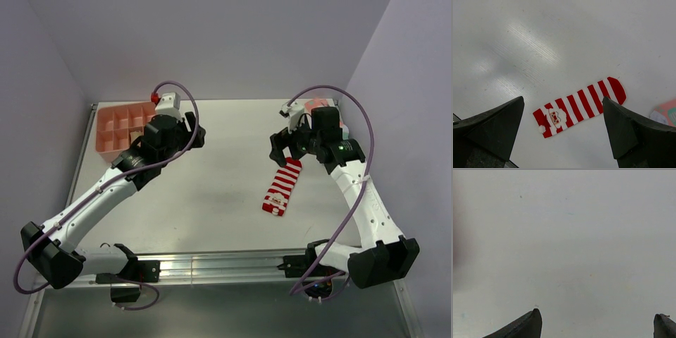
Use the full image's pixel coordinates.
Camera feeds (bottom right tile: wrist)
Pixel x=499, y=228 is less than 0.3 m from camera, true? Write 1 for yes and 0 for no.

0

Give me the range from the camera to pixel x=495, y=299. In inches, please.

about 16.8 in

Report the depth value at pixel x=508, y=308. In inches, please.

about 16.8 in

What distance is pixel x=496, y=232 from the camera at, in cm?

about 47.1 cm

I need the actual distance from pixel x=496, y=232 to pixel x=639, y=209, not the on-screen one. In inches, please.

about 11.1 in

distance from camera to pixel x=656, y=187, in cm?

about 59.5 cm

